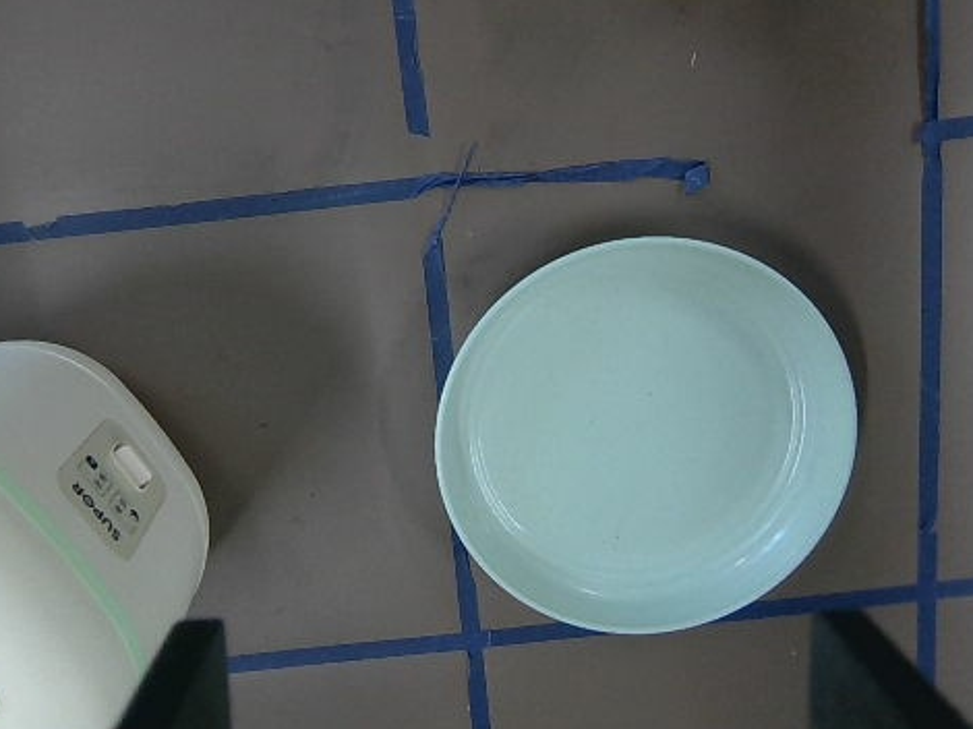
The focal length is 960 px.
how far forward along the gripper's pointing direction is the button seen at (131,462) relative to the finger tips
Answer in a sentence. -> Along the tool axis, the button seen at (131,462) sits beyond the tool tip by 23.9cm.
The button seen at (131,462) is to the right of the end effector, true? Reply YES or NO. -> NO
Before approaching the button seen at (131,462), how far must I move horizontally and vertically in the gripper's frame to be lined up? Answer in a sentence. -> The in-plane displacement from the gripper axis to the button seen at (131,462) amounts to 14.2cm to the left and 3.7cm down.
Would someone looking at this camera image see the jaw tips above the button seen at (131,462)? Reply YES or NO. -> NO.
